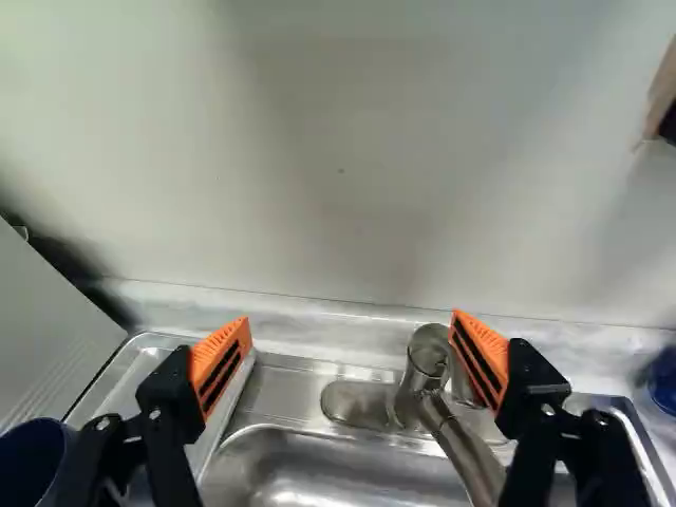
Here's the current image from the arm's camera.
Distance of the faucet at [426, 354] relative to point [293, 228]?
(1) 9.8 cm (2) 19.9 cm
2
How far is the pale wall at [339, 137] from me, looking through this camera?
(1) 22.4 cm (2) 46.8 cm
1
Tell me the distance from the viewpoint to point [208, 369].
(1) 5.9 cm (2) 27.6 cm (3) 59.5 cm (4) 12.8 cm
4
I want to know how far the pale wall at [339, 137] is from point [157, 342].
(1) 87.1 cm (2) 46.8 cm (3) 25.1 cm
2
